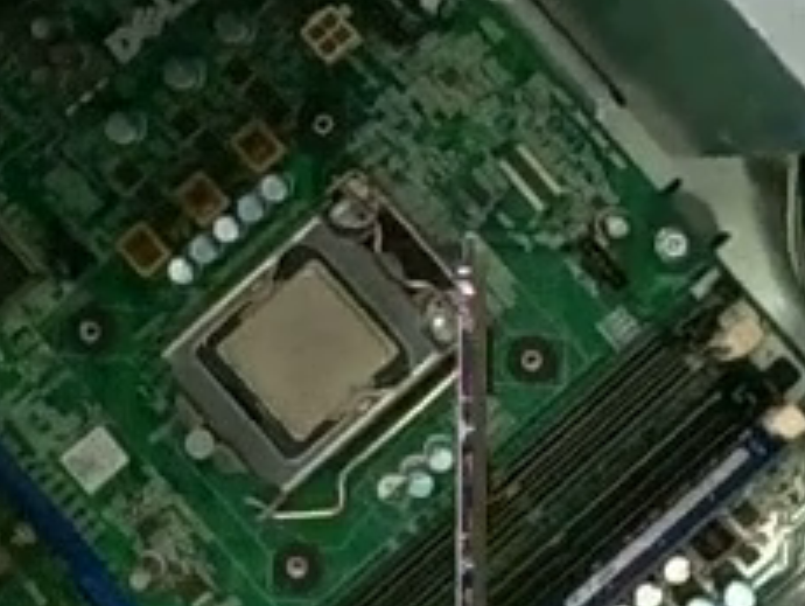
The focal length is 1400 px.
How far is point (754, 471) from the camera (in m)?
0.312
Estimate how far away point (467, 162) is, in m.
0.332
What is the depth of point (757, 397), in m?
0.321
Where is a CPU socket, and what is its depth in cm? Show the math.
Pixel: (313, 352)
Opposite edges: (222, 437), (429, 253)
Apparent size = √((429 - 222)² + (437 - 253)²) = 277 px
Real size ≈ 6.5 cm
Depth = focal length × real size / apparent size = 1400 × 6.5 / 277 = 32.9 cm
